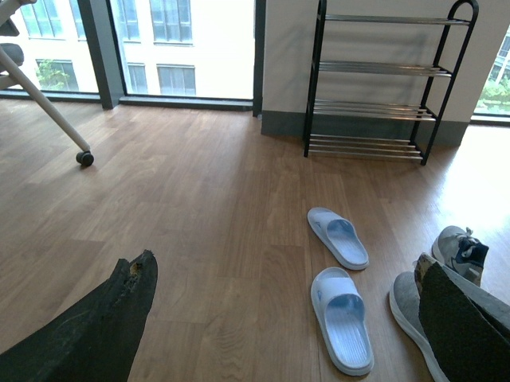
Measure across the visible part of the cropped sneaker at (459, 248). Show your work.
Real span ≈ 12.2 cm
Endpoints: (439, 235), (483, 264)
Span in pixels = √((483 - 439)² + (264 - 235)²) = 53 px
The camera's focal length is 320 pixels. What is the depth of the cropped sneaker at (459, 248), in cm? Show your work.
Depth = focal length · real span / span in pixels = 320 · 12.2 / 53 = 73.7 cm
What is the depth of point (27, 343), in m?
0.064
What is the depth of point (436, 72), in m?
1.161
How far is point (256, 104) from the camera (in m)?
1.647
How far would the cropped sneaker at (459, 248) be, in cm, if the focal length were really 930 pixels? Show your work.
Depth = focal length · real span / span in pixels = 930 · 12.2 / 53 = 214.1 cm
